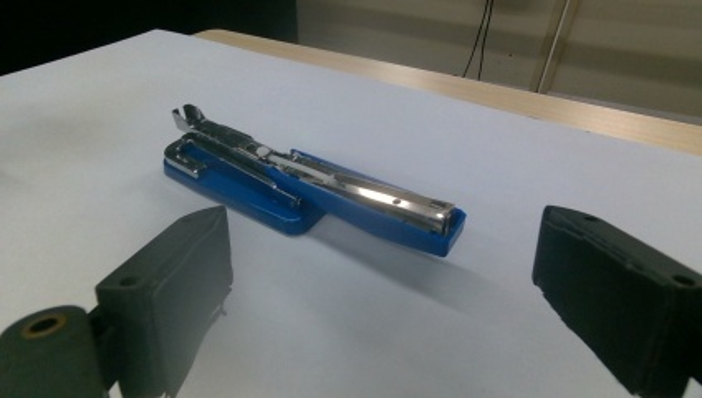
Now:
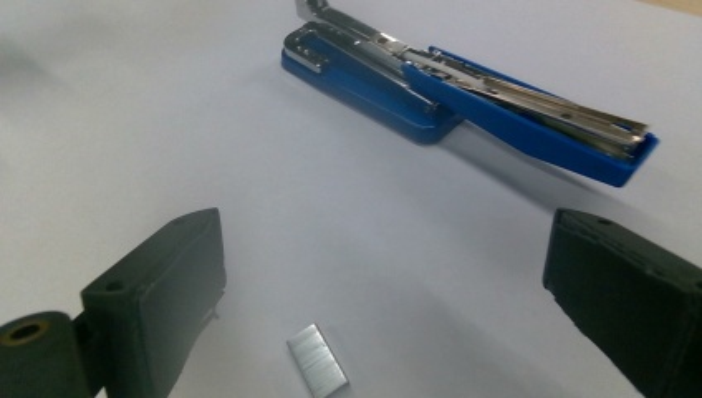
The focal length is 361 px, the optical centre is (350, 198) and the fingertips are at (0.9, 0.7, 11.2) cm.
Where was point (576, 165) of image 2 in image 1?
[411, 241]
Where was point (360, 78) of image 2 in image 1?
[235, 180]
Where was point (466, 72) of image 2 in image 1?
[320, 169]
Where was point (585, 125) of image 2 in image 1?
[410, 207]
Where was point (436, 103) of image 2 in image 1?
[299, 198]
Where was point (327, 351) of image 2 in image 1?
out of view
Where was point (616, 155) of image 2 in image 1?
[437, 229]
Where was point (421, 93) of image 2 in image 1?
[285, 190]
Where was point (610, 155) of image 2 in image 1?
[432, 230]
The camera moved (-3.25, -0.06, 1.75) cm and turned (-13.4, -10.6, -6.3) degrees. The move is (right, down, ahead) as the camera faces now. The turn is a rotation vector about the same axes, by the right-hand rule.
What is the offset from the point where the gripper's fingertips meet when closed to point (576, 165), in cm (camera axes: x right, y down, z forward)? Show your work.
Match in image 1: (411, 241)
Lens distortion: small
Without the rotation = (411, 241) rotated by (13.4, 10.6, 6.3) degrees = (482, 167)
Disparity in x = 482 - 576 = -94 px
Pixels from centre = 482 - 350 = 132 px
Depth = (focal length × move right - pixels from centre × move ahead) / disparity = (361 × (-3.25) - 132 × 1.75) / (-94) = (-1173.25 - 231) / (-94) = -1404.25 / (-94) = 14.9 cm
Right of the camera = (x - centre x) × depth / focal length = (576 - 350) × 14.9 / 361 = 9.3 cm
Down from the camera = (y - centre y) × depth / focal length = (165 - 198) × 14.9 / 361 = -1.4 cm
Offset = (right, down, depth) - fingertips = (9.3, -1.4, 14.9) - (0.9, 0.7, 11.2) = (8.4, -2.1, 3.7) cm
Between the fingers? no
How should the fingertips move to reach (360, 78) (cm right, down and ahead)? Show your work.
Match in image 1: (235, 180)
Lens distortion: small
Without the rotation = (235, 180) rotated by (13.4, 10.6, 6.3) degrees = (309, 86)
Disparity in x = 309 - 360 = -51 px
Pixels from centre = 309 - 350 = -41 px
Depth = (focal length × move right - pixels from centre × move ahead) / disparity = (361 × (-3.25) - (-41) × 1.75) / (-51) = (-1173.25 - (-71.75)) / (-51) = -1101.5 / (-51) = 21.6 cm
Right of the camera = (x - centre x) × depth / focal length = (360 - 350) × 21.6 / 361 = 0.6 cm
Down from the camera = (y - centre y) × depth / focal length = (78 - 198) × 21.6 / 361 = -7.2 cm
Offset = (right, down, depth) - fingertips = (0.6, -7.2, 21.6) - (0.9, 0.7, 11.2) = (-0.3, -7.9, 10.4) cm
Between the fingers? no
